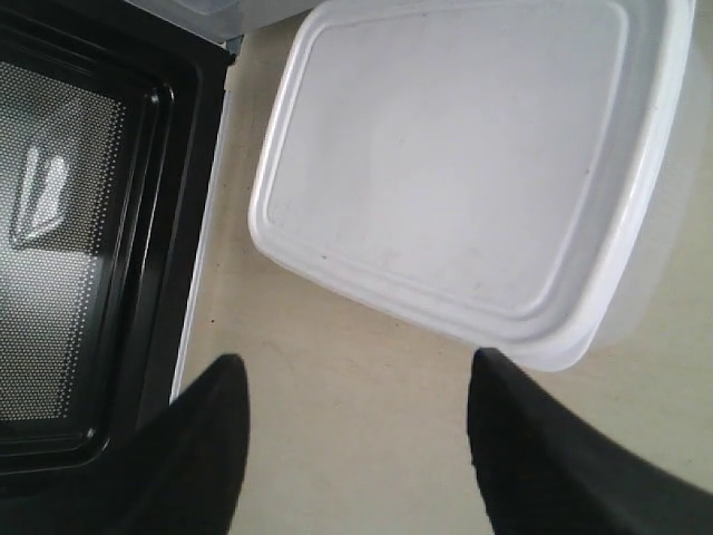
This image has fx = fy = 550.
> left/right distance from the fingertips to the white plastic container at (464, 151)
right 1.7 in
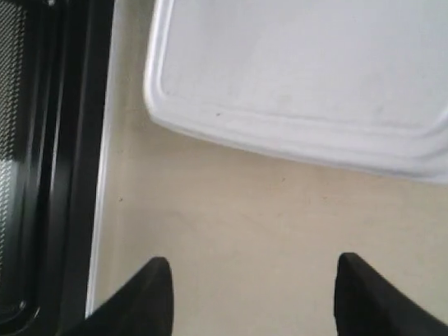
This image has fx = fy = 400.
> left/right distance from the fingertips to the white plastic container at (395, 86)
right 2.0 in
